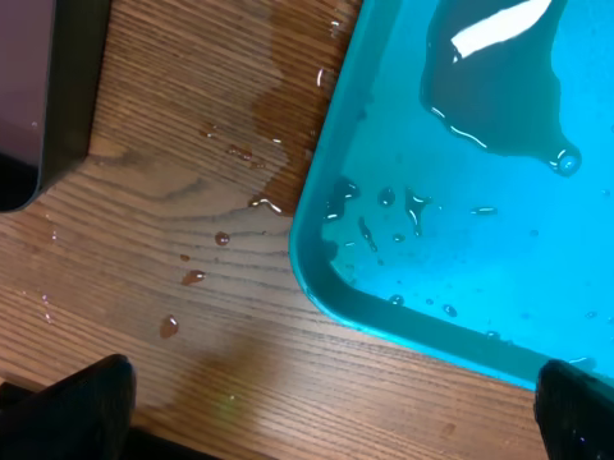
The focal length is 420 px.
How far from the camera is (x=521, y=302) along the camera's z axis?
0.213 meters

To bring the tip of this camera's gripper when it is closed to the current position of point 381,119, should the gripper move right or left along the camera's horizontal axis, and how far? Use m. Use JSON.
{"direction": "right", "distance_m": 0.029}

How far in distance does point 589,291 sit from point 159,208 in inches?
9.05

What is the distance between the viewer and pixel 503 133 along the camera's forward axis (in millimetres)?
181

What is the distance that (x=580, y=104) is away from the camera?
17.0 centimetres

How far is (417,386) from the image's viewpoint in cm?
25.0

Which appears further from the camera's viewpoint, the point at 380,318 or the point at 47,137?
the point at 380,318

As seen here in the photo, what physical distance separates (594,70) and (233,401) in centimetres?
27.2

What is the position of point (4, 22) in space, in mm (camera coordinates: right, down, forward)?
(-137, -94, 197)

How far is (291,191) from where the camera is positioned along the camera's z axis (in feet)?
0.693

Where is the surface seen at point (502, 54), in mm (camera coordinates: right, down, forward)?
(82, -74, 168)

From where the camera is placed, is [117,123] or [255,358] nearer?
[117,123]

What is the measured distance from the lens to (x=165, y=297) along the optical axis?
252mm

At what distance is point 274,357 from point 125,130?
15.3 centimetres

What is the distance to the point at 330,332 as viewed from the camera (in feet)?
0.799

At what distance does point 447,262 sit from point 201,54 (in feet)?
0.510

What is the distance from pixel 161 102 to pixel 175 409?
0.673 ft

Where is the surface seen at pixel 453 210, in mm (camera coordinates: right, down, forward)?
(72, -10, 199)

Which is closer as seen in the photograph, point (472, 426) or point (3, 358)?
point (472, 426)

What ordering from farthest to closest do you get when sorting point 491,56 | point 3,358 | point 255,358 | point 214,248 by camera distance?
point 3,358 > point 255,358 > point 214,248 > point 491,56

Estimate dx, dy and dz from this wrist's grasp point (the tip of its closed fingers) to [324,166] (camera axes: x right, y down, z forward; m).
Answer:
(0.003, -0.063, 0.098)

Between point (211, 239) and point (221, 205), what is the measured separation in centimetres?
2.2

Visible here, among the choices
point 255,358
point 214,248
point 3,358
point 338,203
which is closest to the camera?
point 338,203

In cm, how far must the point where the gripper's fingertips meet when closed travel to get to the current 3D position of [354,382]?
17.4

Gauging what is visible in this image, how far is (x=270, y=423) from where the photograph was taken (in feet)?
0.926

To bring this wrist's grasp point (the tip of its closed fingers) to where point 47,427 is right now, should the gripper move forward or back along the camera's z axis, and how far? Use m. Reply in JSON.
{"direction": "back", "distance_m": 0.024}

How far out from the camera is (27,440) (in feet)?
0.220
